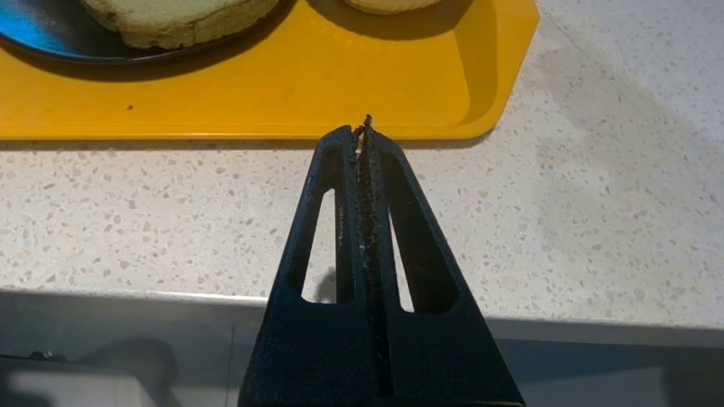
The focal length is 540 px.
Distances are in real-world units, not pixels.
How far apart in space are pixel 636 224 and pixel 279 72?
0.199 meters

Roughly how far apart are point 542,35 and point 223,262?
0.237 metres

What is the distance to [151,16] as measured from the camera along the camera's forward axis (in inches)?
9.80

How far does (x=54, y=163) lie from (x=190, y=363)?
2.809ft

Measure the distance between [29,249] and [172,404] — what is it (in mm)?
849

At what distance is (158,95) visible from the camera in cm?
26.8

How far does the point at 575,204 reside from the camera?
0.285 meters

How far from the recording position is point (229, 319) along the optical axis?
0.243 meters

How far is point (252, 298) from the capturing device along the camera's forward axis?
0.234 meters

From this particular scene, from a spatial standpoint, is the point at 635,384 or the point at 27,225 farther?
the point at 635,384

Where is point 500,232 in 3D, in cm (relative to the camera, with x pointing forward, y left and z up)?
(27.0, -6.5, -1.3)

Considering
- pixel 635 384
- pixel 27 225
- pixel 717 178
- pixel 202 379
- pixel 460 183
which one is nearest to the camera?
pixel 27 225

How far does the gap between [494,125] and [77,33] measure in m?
0.222

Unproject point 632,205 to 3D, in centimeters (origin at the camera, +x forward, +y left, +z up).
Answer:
(29.1, -13.6, 0.0)

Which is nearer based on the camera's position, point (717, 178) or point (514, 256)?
point (514, 256)

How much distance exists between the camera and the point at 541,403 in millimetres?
562

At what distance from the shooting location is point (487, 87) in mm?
294

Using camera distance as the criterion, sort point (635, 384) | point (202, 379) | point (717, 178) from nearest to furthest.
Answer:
point (717, 178) < point (635, 384) < point (202, 379)

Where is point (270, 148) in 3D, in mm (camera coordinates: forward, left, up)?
(267, 48, 28)

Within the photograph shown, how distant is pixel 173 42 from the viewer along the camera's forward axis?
25.3cm

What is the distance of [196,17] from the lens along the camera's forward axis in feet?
0.826

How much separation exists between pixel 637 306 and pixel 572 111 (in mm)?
110

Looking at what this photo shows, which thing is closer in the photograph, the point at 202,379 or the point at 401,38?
the point at 401,38
